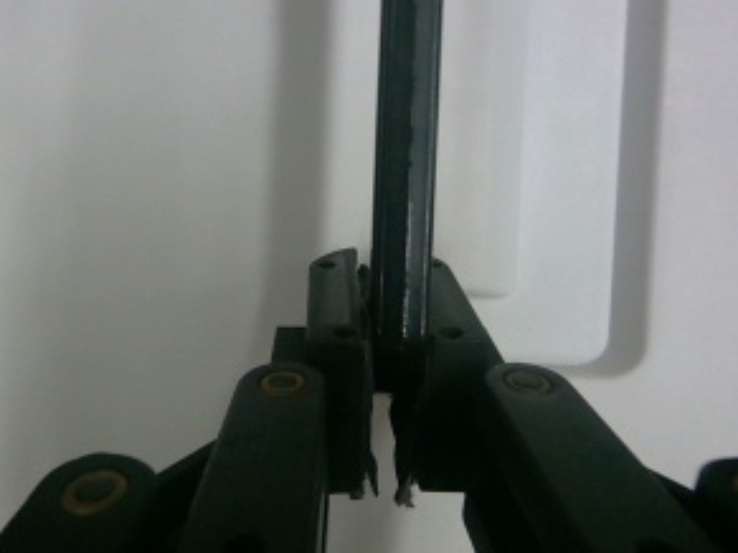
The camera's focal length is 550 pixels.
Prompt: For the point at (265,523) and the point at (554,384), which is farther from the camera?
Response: The point at (554,384).

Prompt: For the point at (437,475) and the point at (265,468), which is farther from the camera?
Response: The point at (437,475).

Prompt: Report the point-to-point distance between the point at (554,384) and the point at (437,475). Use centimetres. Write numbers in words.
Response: Two centimetres.

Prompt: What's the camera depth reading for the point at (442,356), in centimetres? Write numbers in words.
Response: Eight centimetres.

